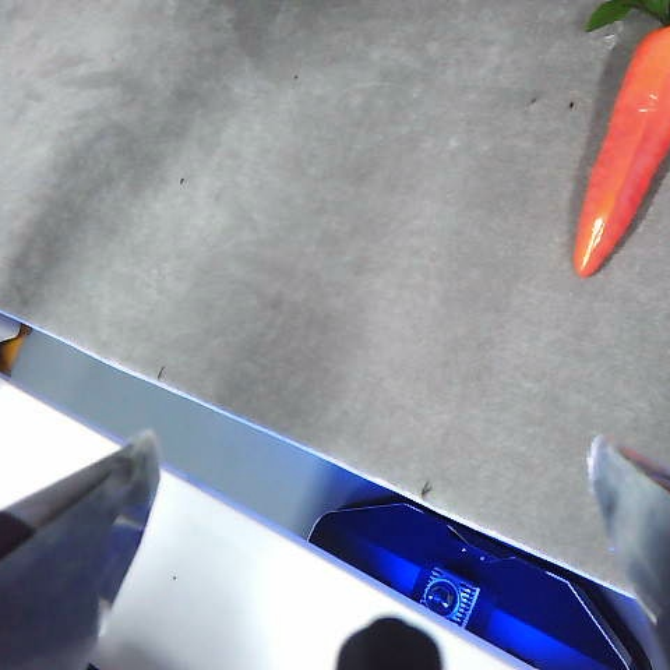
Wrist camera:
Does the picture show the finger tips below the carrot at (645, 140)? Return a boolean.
True

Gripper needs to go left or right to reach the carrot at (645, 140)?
Right

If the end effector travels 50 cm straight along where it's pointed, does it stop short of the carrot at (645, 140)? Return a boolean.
False

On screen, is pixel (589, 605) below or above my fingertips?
Below

